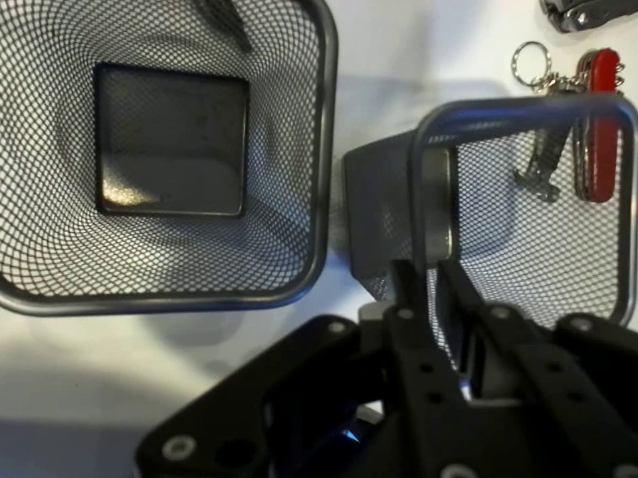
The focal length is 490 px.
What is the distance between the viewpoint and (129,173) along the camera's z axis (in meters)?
0.238

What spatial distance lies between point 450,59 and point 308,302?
157mm

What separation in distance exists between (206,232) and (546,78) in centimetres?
21.4

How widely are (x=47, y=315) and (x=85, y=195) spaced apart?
0.101 m

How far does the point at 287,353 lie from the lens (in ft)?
0.362

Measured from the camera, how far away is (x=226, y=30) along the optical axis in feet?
0.773

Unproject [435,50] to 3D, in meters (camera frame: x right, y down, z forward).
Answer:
(0.064, -0.103, 0.264)

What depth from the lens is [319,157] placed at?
0.503ft

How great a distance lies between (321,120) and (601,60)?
21.4cm

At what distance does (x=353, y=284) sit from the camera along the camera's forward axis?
28.0 centimetres

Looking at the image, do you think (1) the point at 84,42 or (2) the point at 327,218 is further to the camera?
(1) the point at 84,42

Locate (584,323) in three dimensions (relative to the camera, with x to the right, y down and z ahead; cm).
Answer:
(6.6, 2.1, 11.8)

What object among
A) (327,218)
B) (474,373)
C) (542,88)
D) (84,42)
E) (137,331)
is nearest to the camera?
(474,373)

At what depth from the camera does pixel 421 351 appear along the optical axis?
10.4 centimetres

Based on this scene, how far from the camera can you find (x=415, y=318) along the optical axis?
125 millimetres

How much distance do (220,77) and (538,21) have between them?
18.3 cm

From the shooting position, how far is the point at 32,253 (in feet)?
0.508

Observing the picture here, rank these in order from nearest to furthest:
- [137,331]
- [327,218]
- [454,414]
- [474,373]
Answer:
[454,414] → [474,373] → [327,218] → [137,331]

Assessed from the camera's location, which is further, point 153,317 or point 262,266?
point 153,317

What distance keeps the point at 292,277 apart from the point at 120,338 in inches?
5.37

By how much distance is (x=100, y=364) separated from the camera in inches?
10.02

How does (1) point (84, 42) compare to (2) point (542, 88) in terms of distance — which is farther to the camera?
(2) point (542, 88)

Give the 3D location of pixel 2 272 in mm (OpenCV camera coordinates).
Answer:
(-88, 9, 139)
